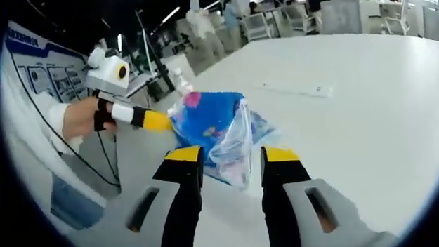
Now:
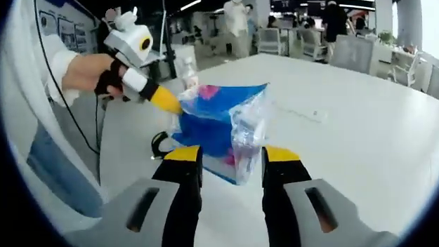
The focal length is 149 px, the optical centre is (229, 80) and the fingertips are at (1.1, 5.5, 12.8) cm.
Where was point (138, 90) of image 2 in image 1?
[128, 121]
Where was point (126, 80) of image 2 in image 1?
[114, 115]
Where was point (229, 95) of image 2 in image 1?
[214, 102]
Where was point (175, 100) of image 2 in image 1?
[166, 119]
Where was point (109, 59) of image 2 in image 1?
[95, 101]
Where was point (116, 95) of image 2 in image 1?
[113, 129]
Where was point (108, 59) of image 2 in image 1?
[94, 100]
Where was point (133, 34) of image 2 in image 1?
[107, 67]
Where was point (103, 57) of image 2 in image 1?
[89, 100]
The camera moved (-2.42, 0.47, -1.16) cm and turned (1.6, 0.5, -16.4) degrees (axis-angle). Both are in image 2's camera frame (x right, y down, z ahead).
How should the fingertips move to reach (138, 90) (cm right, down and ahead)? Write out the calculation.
Match in image 1: (128, 121)
Lens distortion: too large to triangulate
Depth by eye ≈ 17.0 cm
Right of the camera ≈ -12.1 cm
Down from the camera ≈ 1.4 cm
Offset = (right, down, depth) - fingertips = (-12.1, 1.4, 17.0) - (1.1, 5.5, 12.8) = (-13.2, -4.1, 4.2) cm
Would closing now pinch that exact spot? no
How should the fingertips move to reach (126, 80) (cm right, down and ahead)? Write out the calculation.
Match in image 1: (114, 115)
Lens distortion: too large to triangulate
Depth by eye ≈ 16.3 cm
Right of the camera ≈ -13.7 cm
Down from the camera ≈ 0.0 cm
Offset = (right, down, depth) - fingertips = (-13.7, 0.0, 16.3) - (1.1, 5.5, 12.8) = (-14.8, -5.5, 3.5) cm
Would closing now pinch that exact spot? no
